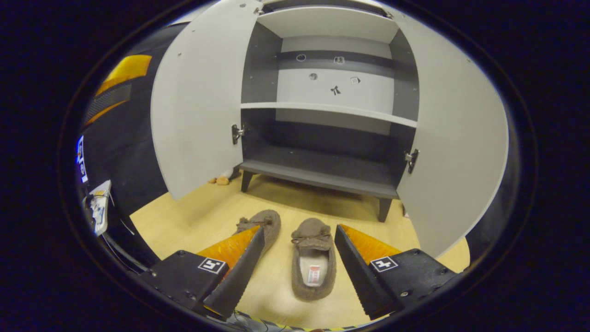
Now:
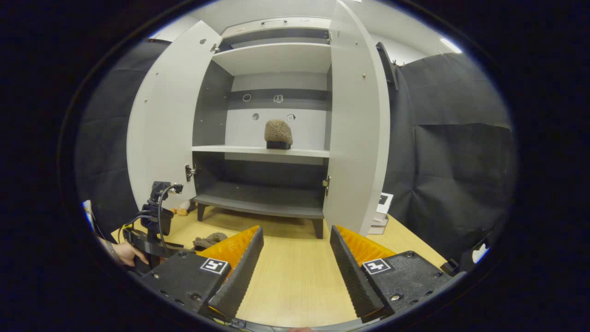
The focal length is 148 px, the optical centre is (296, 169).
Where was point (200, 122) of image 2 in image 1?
[250, 79]
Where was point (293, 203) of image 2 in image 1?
[361, 176]
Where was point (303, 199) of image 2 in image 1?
[368, 173]
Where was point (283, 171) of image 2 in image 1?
[345, 138]
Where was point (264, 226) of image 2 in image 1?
[320, 199]
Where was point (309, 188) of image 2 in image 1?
[376, 160]
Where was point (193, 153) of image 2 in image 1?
[242, 111]
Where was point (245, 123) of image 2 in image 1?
[301, 83]
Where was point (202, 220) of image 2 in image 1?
[247, 190]
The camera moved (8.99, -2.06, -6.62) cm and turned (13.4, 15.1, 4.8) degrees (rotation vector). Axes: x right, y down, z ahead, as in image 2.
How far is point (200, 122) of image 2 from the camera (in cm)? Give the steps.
Same point in image 1: (250, 79)
Lens distortion: too large to triangulate
Estimated depth ≈ 45.1 cm
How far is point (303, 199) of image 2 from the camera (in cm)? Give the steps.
Same point in image 1: (368, 173)
Lens distortion: too large to triangulate
Estimated depth ≈ 50.4 cm
